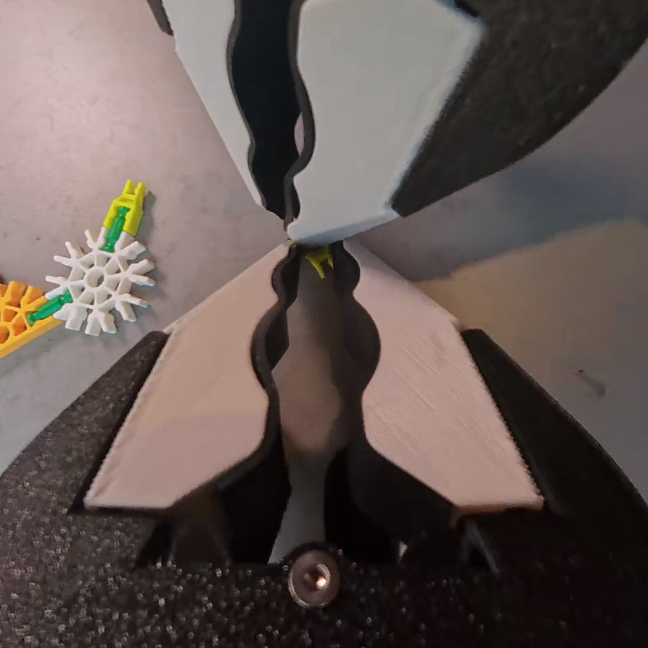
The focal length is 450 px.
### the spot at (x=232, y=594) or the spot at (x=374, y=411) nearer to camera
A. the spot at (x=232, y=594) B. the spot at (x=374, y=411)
A

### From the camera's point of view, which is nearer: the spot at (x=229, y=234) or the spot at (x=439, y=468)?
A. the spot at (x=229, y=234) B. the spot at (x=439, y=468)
B

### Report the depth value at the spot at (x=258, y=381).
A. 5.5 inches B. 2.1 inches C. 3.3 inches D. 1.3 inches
C

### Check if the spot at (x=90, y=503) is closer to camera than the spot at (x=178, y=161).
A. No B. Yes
B

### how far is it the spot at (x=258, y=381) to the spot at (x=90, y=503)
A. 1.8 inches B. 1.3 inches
B

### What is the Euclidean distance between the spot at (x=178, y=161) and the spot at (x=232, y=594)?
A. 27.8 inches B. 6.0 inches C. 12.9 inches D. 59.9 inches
B

